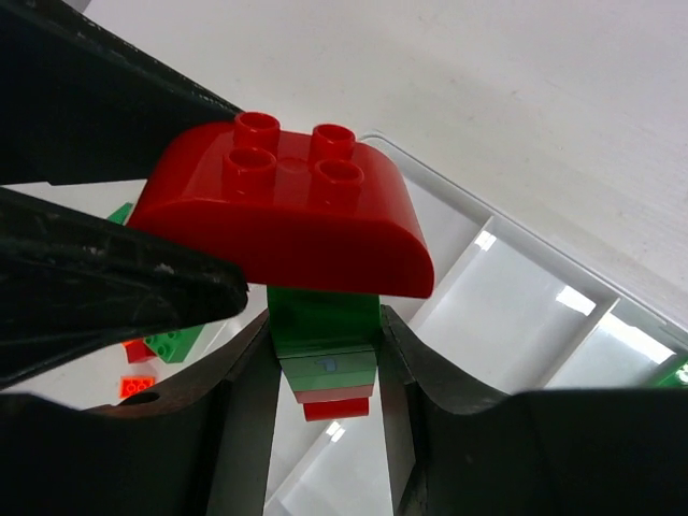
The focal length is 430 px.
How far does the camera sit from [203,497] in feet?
0.222

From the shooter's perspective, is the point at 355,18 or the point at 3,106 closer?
the point at 3,106

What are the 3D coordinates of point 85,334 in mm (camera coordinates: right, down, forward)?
(-47, 13, 75)

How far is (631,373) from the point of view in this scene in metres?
0.241

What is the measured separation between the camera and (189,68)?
1.338 feet

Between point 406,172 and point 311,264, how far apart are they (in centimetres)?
23.6

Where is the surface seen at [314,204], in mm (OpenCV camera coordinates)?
(-6, -10, 78)

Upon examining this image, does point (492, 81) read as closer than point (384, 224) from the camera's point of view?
No

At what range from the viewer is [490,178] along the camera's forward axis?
29.5cm

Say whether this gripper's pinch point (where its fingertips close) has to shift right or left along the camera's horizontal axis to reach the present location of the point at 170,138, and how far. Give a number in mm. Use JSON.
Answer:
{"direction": "left", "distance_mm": 36}

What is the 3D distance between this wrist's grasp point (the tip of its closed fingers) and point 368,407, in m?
0.054

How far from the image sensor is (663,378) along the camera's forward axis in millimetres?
231

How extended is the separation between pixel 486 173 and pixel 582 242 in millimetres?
77

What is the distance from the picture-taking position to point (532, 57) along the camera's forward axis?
11.80 inches

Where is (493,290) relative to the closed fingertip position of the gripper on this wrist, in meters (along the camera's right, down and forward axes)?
(0.101, 0.000, 0.126)

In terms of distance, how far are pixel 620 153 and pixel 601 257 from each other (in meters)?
0.069

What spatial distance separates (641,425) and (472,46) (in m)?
0.340

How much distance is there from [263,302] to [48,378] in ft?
0.809

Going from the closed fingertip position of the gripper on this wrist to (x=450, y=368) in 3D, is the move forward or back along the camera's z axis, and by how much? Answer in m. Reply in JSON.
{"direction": "back", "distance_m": 0.059}

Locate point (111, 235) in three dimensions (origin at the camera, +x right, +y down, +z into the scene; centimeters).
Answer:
(-3.7, -0.4, 6.6)

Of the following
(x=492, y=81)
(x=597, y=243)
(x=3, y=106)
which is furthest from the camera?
(x=492, y=81)

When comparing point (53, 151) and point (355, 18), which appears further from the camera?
point (355, 18)

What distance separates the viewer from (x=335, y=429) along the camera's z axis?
0.973 feet

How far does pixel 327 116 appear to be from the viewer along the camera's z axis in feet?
1.140

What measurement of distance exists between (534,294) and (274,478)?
0.222 meters

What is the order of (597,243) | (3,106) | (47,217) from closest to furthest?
(47,217) → (3,106) → (597,243)

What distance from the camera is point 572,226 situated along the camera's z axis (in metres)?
0.273
